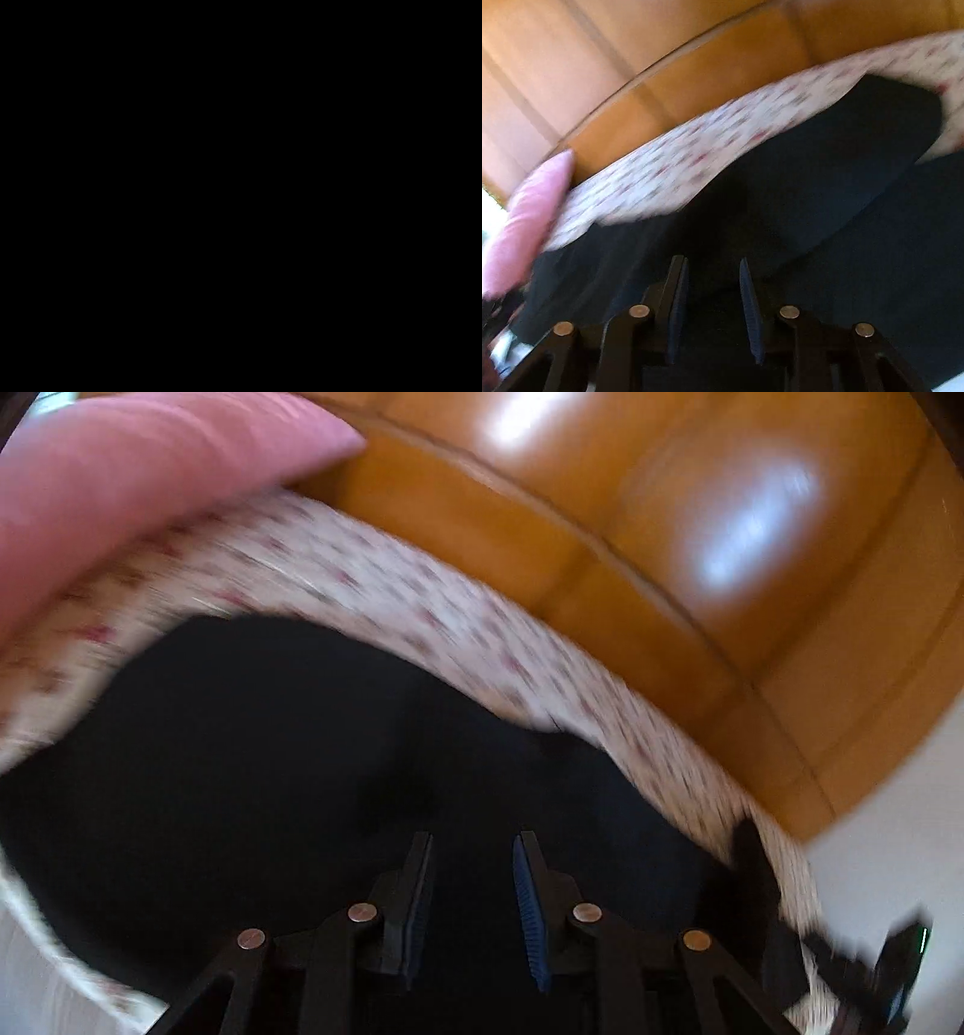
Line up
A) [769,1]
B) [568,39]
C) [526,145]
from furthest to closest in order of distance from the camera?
[526,145], [568,39], [769,1]

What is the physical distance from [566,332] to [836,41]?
54.6 cm

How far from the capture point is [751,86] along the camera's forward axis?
48.4cm

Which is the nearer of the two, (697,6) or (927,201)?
(927,201)

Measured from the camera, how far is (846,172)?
0.195m

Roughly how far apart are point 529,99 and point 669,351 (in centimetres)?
77.0

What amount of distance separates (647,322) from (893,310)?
0.143m

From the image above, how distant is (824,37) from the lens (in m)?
0.387

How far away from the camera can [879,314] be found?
0.405 ft

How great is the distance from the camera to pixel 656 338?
67mm

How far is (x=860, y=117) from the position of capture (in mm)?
233

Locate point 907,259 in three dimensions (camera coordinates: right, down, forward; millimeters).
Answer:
(125, 42, 133)

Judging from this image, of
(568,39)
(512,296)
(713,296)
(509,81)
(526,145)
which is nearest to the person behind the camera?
(713,296)

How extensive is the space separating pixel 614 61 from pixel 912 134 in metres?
0.553

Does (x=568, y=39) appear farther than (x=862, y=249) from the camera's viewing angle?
Yes

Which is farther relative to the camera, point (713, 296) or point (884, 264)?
point (713, 296)

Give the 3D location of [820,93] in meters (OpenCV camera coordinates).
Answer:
(0.146, -0.151, 0.334)

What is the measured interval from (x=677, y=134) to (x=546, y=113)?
0.420 meters

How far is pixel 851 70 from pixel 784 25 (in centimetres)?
15.7

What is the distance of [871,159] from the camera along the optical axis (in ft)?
0.630

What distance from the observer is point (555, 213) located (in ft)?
2.104

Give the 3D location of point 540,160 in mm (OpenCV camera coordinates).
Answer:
(-622, -120, 692)

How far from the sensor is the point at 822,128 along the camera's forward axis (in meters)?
0.244
